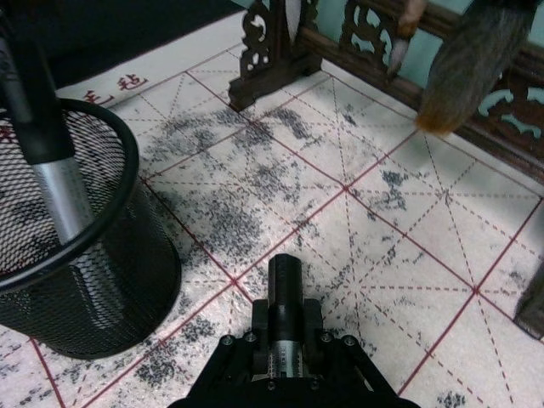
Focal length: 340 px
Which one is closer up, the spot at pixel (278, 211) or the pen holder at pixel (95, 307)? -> The pen holder at pixel (95, 307) is nearer.
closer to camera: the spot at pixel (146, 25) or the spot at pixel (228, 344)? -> It's the spot at pixel (228, 344).
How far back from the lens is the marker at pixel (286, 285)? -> Approximately 157 mm.
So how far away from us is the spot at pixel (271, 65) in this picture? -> Approximately 277 mm.
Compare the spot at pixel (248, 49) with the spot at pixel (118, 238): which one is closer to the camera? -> It looks like the spot at pixel (118, 238) is nearer.
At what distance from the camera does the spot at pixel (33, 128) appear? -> Around 126 mm.
